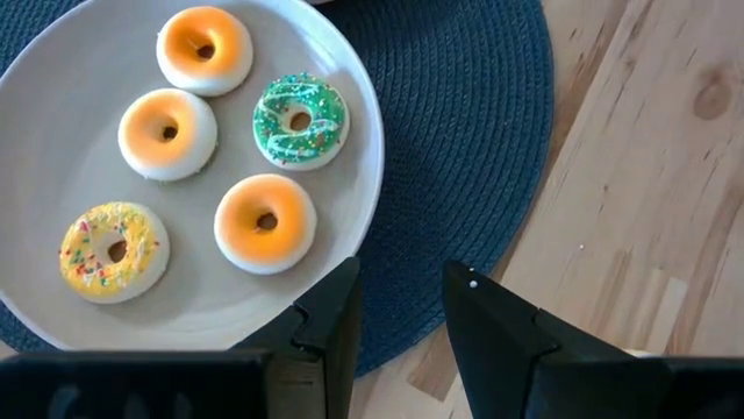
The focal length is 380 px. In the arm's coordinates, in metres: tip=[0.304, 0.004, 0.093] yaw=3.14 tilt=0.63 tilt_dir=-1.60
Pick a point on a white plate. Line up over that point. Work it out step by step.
White plate: at (84, 70)
Going straight down, the gripper lands at: (392, 298)
Gap right in the image ≈ -0.168 m
Gap up in the image ≈ 0.122 m
Image right, in the arm's axes = (cos(yaw), sin(yaw)) = (cos(3.14), sin(3.14)) = (-1.000, 0.002)
Image up, in the arm's axes = (-sin(yaw), cos(yaw)) = (-0.002, -1.000)
Move = gap right * image right + gap up * image up = -0.168 * (-1.000, 0.002) + 0.122 * (-0.002, -1.000) = (0.168, -0.122) m
Goal = tip + move = (0.304, 0.004) + (0.168, -0.122) = (0.472, -0.118) m
Distance to move = sqrt(0.168^2 + (-0.122)^2) = 0.208 m
Lined up already (within 0.02 m)? 0.208 >= 0.02, so no
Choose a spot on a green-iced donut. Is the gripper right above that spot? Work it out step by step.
Green-iced donut: at (298, 149)
Going straight down, the gripper lands at: (392, 298)
Gap right in the image ≈ -0.047 m
Gap up in the image ≈ 0.070 m
Image right, in the arm's axes = (cos(yaw), sin(yaw)) = (cos(3.14), sin(3.14)) = (-1.000, 0.002)
Image up, in the arm's axes = (-sin(yaw), cos(yaw)) = (-0.002, -1.000)
Move = gap right * image right + gap up * image up = -0.047 * (-1.000, 0.002) + 0.070 * (-0.002, -1.000) = (0.047, -0.070) m
Goal = tip + move = (0.304, 0.004) + (0.047, -0.070) = (0.351, -0.066) m
Distance to move = sqrt(0.047^2 + (-0.070)^2) = 0.084 m
Lined up (within 0.02 m)? 0.084 >= 0.02, so no
